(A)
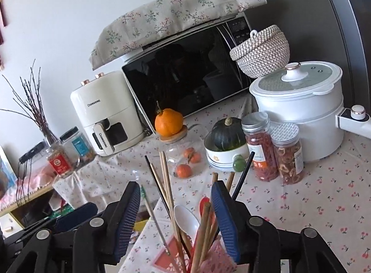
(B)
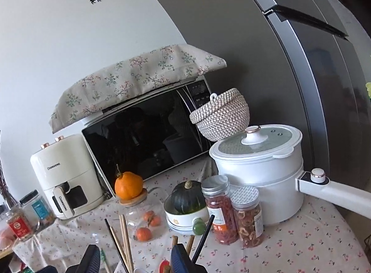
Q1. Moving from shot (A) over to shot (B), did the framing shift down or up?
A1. Up.

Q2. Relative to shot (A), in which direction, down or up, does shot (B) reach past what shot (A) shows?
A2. Up.

